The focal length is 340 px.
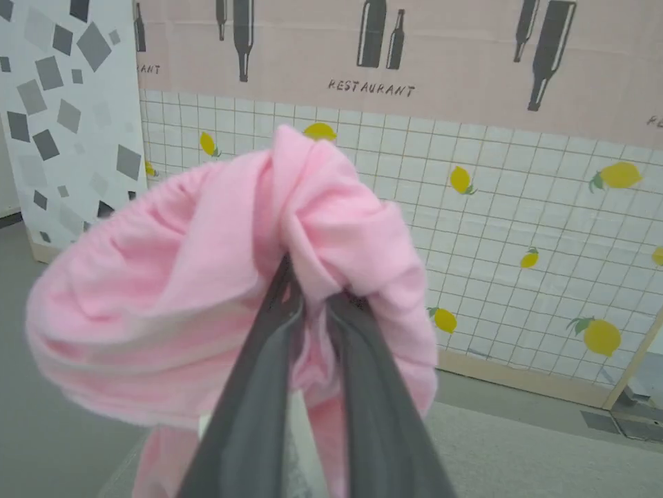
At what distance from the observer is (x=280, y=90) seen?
2.392 feet

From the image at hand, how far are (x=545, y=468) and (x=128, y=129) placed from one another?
1031 millimetres

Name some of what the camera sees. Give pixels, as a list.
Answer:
- garment [165,312]

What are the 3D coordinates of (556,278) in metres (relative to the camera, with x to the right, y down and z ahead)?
(0.487, 0.063, 0.776)

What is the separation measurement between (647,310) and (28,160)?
1.679 metres

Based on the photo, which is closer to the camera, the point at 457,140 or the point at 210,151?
the point at 457,140

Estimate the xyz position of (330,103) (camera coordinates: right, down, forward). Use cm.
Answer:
(-0.3, -31.4, 72.1)

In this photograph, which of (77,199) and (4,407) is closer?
(4,407)

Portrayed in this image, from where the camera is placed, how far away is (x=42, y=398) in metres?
0.703

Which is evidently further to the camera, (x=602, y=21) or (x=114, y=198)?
(x=114, y=198)

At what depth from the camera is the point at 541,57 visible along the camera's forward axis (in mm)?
624

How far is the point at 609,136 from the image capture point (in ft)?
2.141

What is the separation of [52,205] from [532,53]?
134.2 cm

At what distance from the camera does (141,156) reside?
86.0cm

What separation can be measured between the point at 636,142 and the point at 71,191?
4.600ft

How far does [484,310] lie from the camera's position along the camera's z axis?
33.18 inches

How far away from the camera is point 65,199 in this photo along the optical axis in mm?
983

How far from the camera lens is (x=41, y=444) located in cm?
62.0
